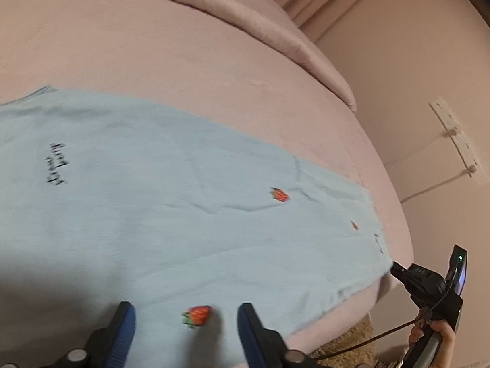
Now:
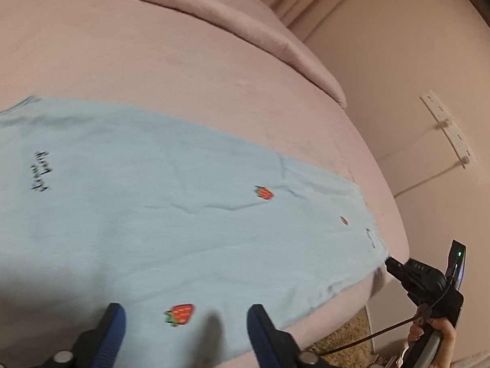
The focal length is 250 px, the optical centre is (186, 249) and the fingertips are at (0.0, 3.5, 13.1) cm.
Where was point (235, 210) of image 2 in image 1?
[252, 212]
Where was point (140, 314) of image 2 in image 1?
[158, 315]
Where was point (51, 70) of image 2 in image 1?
[66, 61]
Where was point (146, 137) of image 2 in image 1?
[164, 133]
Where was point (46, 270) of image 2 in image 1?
[61, 268]
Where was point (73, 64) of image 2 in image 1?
[88, 56]
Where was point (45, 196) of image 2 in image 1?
[61, 190]
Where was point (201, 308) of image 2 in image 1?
[218, 310]
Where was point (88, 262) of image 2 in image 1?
[104, 260]
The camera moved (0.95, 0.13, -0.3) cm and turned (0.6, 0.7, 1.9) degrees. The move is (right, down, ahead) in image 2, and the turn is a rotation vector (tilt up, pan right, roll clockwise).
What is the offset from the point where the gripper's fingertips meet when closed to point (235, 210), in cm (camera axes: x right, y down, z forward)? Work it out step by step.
Same point in image 1: (252, 212)
Lens distortion: too large to triangulate
Estimated depth ≈ 19.3 cm
Right of the camera = (x − centre x) × depth ÷ focal length = (235 − 186) × 19.3 ÷ 250 = 3.8 cm
Down from the camera = (y − centre y) × depth ÷ focal length = (210 − 249) × 19.3 ÷ 250 = -3.0 cm
Offset = (right, down, depth) − fingertips = (3.8, -3.0, 19.3) − (0.0, 3.5, 13.1) = (3.8, -6.5, 6.2) cm
Would closing now pinch that exact spot? no
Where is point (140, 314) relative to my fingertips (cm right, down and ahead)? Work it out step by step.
Same point in image 1: (158, 315)
Lens distortion: small
With the camera's turn undone = (158, 315) rotated by (-0.6, -0.7, -1.9) degrees = (157, 319)
Parallax in x = 157 − 140 = 17 px
Pixels from centre = 157 − 186 = -29 px
Depth = (focal length × move right − pixels from centre × move ahead) ÷ parallax = (250 × 0.95 − (-29) × (-0.3)) ÷ 17 = (237.5 − 8.7) ÷ 17 = 228.8 ÷ 17 = 13.5 cm
Right of the camera ≈ -2.6 cm
Down from the camera ≈ 3.7 cm
Offset = (right, down, depth) − fingertips = (-2.6, 3.7, 13.5) − (0.0, 3.5, 13.1) = (-2.6, 0.2, 0.4) cm
Would closing now pinch that exact spot? maybe
